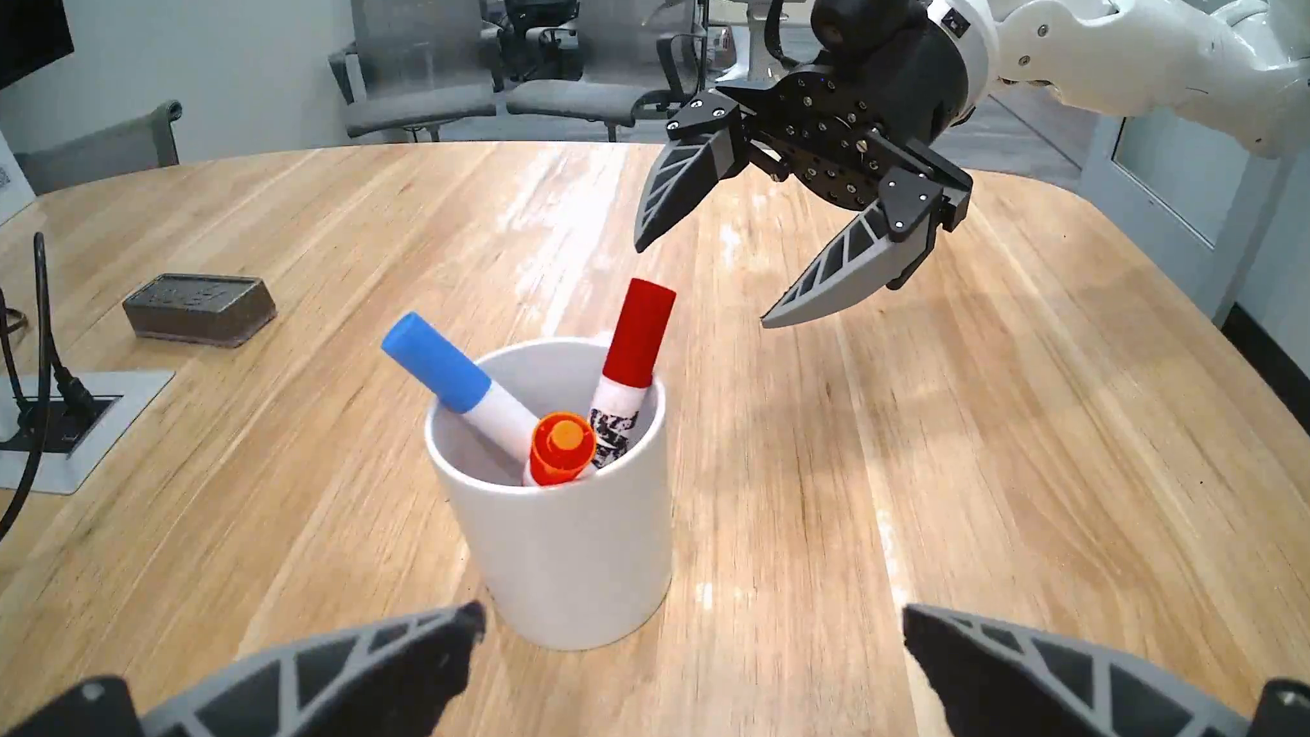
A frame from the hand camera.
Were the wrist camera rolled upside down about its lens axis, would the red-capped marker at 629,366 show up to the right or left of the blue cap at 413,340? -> left
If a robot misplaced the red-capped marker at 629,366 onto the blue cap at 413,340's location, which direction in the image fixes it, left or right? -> right
